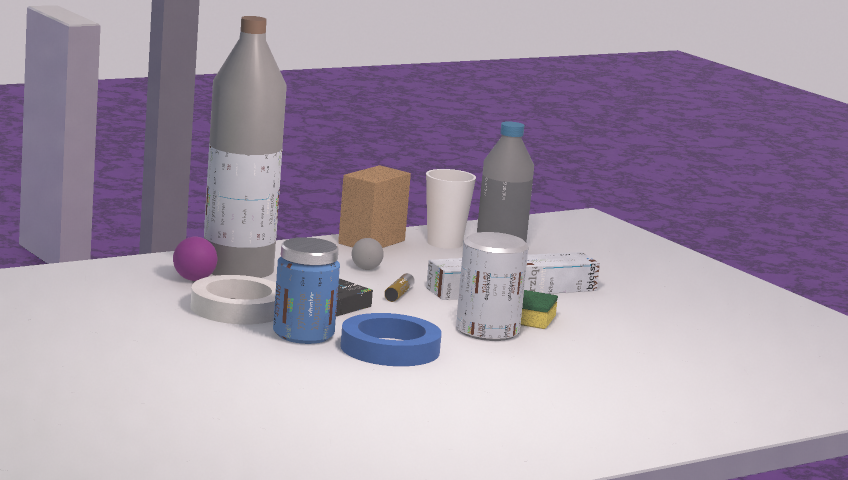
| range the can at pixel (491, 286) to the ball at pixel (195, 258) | 0.37 metres. |
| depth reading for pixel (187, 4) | 4.68 metres. |
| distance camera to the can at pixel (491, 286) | 2.39 metres. |
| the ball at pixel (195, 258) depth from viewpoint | 2.50 metres. |
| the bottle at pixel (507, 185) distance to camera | 2.71 metres. |
